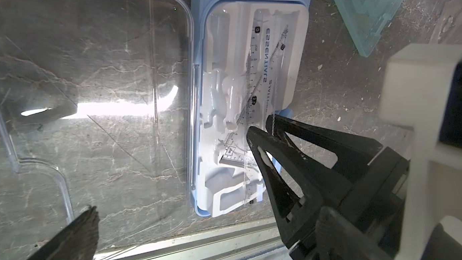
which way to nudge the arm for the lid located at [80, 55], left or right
Left

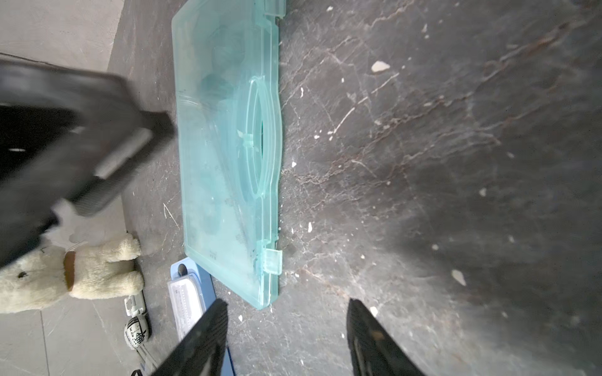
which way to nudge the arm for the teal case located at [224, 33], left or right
Left

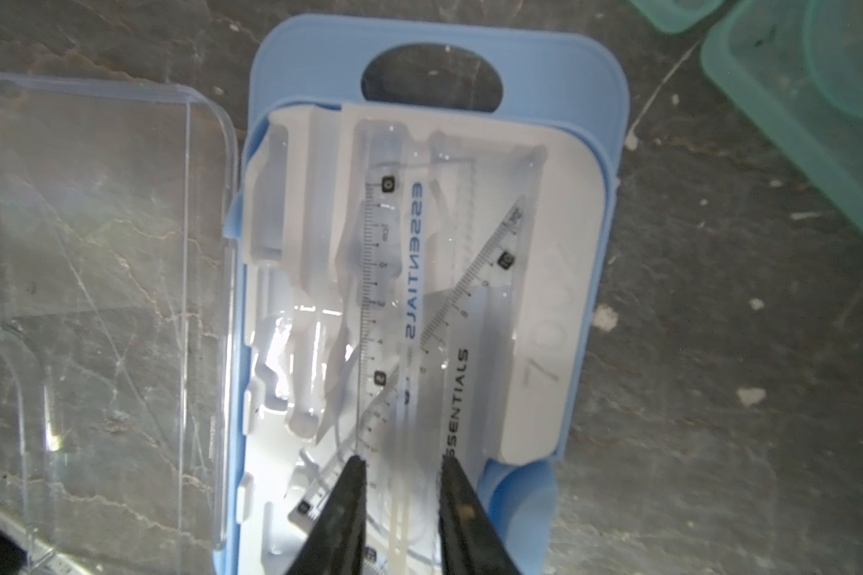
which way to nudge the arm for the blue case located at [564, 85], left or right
Right

